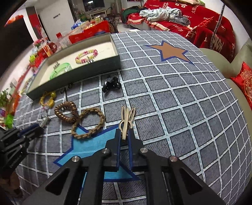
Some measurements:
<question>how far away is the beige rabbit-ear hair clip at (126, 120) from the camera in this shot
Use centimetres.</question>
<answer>13.9 centimetres.</answer>
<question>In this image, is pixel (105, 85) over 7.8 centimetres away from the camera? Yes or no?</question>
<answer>Yes.</answer>
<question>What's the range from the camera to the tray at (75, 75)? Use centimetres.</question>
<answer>The depth is 19.0 centimetres.</answer>
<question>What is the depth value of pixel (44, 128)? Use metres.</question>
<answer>The camera is 0.152 metres from pixel (44, 128).</answer>
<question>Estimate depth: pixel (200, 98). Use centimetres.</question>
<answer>Estimated at 14.6 centimetres.</answer>
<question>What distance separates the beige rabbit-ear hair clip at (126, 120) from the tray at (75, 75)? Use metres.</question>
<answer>I get 0.152 metres.</answer>
